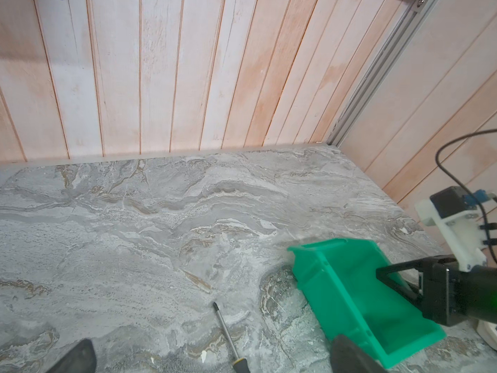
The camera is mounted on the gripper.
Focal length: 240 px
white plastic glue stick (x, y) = White plastic glue stick not found.
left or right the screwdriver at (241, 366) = right
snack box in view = NO.
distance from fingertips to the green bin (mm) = 405
